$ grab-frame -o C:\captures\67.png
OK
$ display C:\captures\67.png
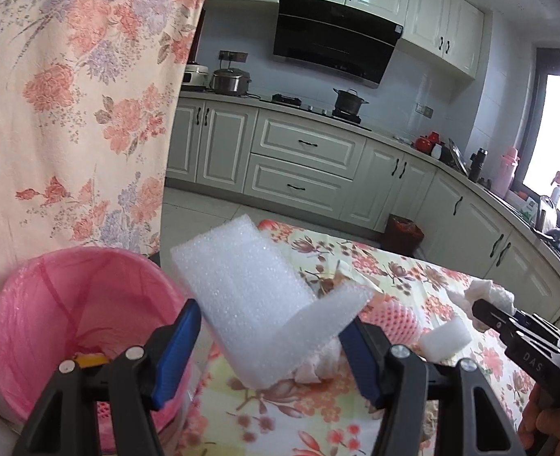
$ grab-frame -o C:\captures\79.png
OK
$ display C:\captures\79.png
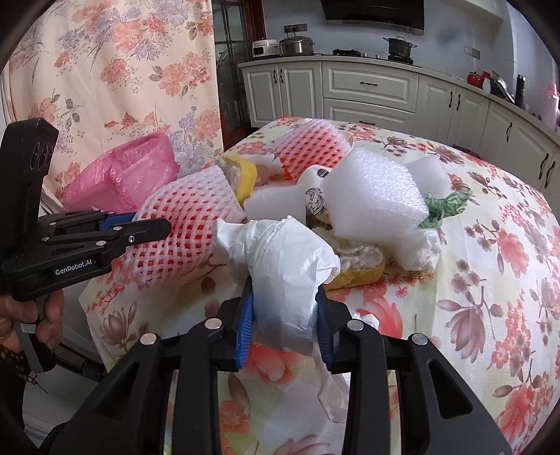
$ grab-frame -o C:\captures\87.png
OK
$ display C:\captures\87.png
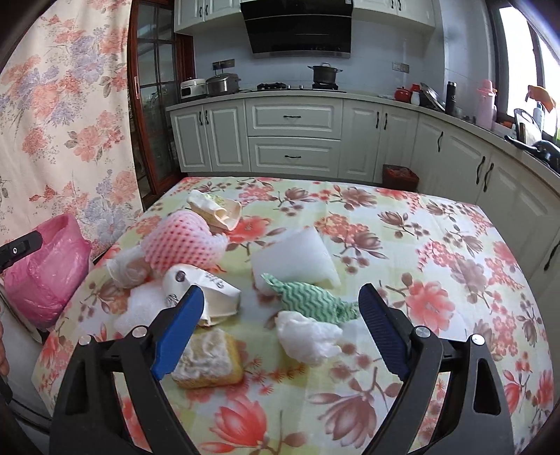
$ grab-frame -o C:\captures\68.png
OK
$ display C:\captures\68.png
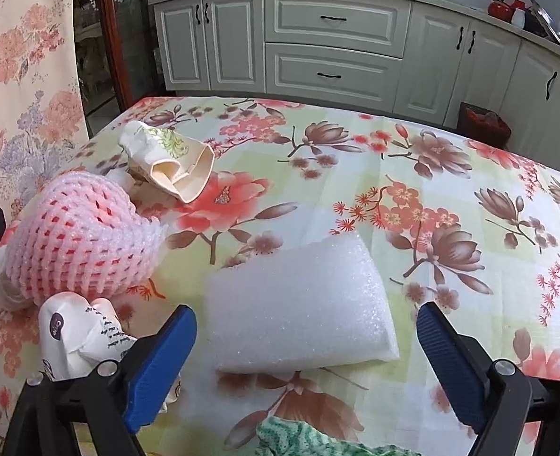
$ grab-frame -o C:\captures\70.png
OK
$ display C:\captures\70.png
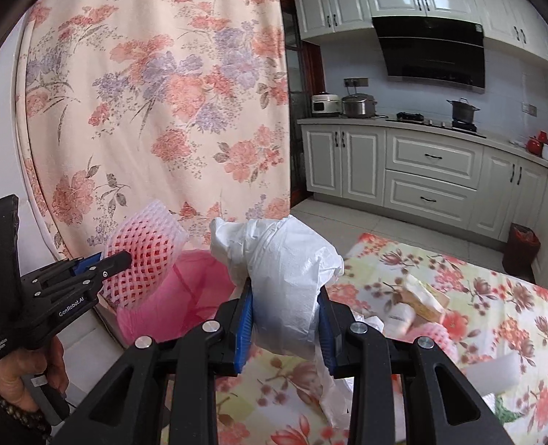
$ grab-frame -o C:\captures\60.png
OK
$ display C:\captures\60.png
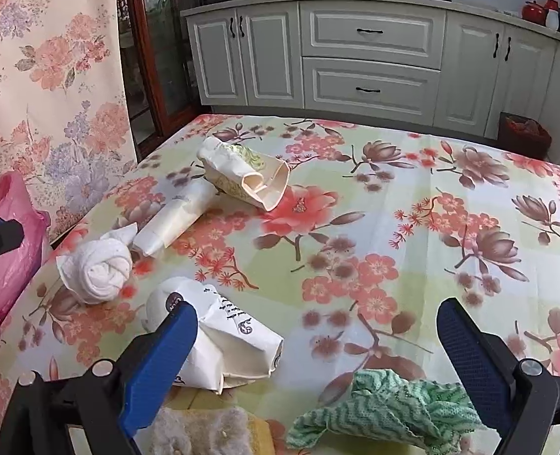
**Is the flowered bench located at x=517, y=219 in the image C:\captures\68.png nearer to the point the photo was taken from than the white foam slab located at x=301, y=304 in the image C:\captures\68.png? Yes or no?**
No

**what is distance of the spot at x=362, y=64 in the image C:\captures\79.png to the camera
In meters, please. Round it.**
~1.13 metres

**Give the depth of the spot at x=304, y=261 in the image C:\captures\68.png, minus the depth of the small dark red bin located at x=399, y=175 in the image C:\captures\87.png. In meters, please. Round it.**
-1.19 metres

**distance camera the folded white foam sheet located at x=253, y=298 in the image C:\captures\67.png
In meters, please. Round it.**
~0.11 metres

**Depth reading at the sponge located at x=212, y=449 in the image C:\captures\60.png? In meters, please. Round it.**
~0.12 metres

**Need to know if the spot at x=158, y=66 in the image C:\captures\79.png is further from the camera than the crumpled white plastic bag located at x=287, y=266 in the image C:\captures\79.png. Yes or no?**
Yes

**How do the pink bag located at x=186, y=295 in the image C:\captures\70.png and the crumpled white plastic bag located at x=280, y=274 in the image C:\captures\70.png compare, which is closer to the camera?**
The crumpled white plastic bag

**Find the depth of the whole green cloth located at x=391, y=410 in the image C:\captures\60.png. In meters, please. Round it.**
~0.12 metres

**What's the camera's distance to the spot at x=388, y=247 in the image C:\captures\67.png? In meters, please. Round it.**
~1.70 metres

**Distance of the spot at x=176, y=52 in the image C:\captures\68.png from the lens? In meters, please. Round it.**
~1.54 metres

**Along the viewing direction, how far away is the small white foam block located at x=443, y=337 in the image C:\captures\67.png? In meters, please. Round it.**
~0.31 metres

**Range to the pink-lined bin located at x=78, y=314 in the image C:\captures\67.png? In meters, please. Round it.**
~0.27 metres

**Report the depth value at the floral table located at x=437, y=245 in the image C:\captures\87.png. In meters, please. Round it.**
~0.30 metres

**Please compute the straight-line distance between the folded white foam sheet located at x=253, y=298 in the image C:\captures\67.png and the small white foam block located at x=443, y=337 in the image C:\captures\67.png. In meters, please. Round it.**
~0.36 metres

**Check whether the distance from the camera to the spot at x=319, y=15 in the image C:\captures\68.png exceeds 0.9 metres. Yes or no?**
Yes

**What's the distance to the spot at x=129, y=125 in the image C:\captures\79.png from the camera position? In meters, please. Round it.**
~0.42 metres

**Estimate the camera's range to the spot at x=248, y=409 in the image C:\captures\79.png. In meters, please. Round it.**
~0.12 metres

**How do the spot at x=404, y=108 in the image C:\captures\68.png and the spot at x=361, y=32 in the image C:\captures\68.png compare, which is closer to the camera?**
The spot at x=361, y=32 in the image C:\captures\68.png

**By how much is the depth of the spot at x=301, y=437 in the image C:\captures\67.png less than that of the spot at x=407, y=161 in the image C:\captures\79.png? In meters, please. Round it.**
0.12 metres

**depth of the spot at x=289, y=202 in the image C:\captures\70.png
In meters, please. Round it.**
~0.75 metres

